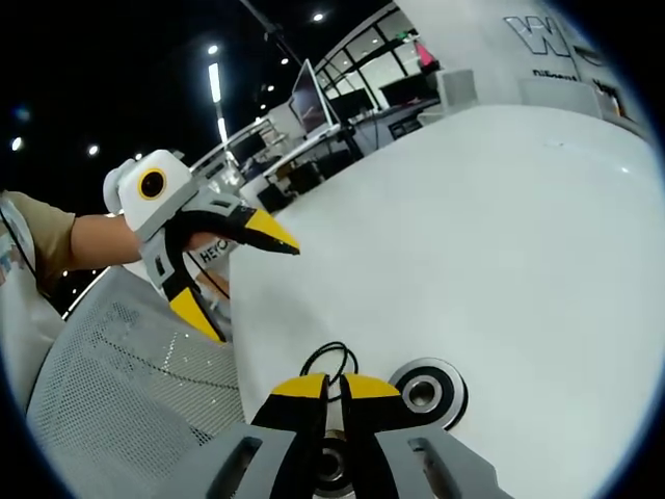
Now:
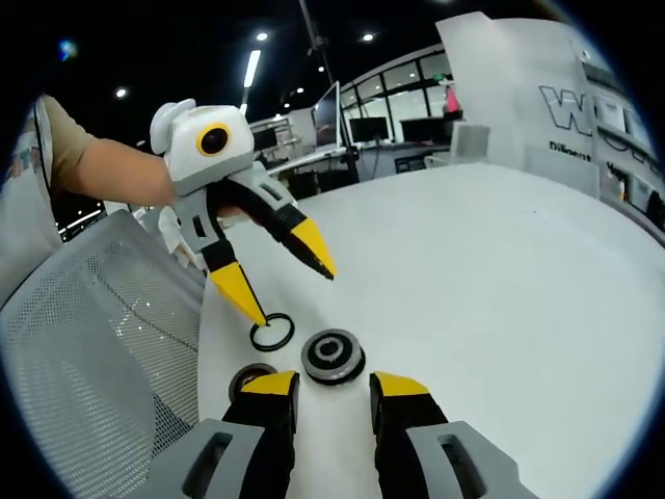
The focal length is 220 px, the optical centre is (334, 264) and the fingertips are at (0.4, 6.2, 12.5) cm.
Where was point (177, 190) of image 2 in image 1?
[140, 238]
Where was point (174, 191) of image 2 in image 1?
[139, 240]
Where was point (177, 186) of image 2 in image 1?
[139, 234]
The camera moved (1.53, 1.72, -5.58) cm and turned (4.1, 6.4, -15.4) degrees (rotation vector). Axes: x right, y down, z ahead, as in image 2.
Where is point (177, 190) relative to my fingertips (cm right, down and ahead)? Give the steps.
In image 1: (140, 238)
Lens distortion: large, but it has little effect on this depth
Without the rotation = (140, 238) rotated by (-4.1, -6.4, 15.4) degrees = (109, 193)
Shift in x = 109 - 177 = -68 px
Pixels from centre = 109 - 334 = -225 px
Depth = (focal length × move right - pixels from centre × move ahead) / shift = (220 × 1.53 - (-225) × (-5.58)) / (-68) = (336.6 - 1255.5) / (-68) = -918.9 / (-68) = 13.5 cm
Right of the camera ≈ -12.5 cm
Down from the camera ≈ -5.9 cm
From the fingertips = (right, down, depth) - fingertips = (-12.5, -5.9, 13.5) - (0.4, 6.2, 12.5) = (-12.9, -12.1, 1.0) cm
Would the fingertips close on that exact spot? no
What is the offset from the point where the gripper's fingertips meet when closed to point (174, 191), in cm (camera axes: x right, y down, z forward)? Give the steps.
In image 1: (139, 240)
Lens distortion: large, but it has little effect on this depth
Without the rotation = (139, 240) rotated by (-4.1, -6.4, 15.4) degrees = (107, 195)
Shift in x = 107 - 174 = -67 px
Pixels from centre = 107 - 334 = -227 px
Depth = (focal length × move right - pixels from centre × move ahead) / shift = (220 × 1.53 - (-227) × (-5.58)) / (-67) = (336.6 - 1266.66) / (-67) = -930.06 / (-67) = 13.9 cm
Right of the camera ≈ -13.3 cm
Down from the camera ≈ -6.0 cm
From the fingertips = (right, down, depth) - fingertips = (-13.3, -6.0, 13.9) - (0.4, 6.2, 12.5) = (-13.7, -12.2, 1.4) cm
Would the fingertips close on that exact spot? no
